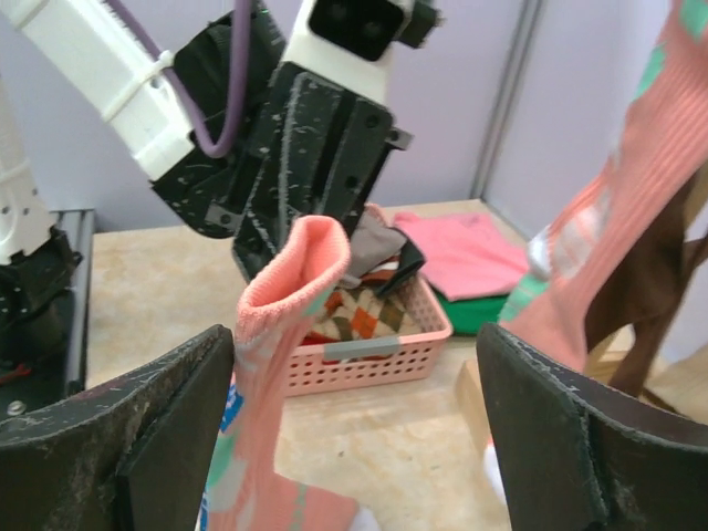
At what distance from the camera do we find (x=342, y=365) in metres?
0.502

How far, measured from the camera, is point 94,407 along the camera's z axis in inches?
3.32

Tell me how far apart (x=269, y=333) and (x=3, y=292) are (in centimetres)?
40.5

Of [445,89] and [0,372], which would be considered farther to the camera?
[445,89]

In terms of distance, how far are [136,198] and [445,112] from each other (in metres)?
0.559

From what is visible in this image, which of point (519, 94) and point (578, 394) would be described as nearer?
point (578, 394)

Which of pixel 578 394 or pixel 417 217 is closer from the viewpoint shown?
pixel 578 394

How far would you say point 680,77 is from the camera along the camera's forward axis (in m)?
0.211

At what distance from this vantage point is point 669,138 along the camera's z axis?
8.49 inches

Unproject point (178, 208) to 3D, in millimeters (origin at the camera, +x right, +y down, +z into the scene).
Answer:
(-125, -41, 345)

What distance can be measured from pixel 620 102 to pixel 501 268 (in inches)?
11.79

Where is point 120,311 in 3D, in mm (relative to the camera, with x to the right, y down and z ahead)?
(-289, 57, 597)

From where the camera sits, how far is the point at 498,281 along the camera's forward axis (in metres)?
0.675

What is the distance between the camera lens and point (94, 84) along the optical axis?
320 millimetres

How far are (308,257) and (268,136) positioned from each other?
0.099 metres

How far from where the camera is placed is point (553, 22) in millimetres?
781

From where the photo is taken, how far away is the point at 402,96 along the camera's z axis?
0.834m
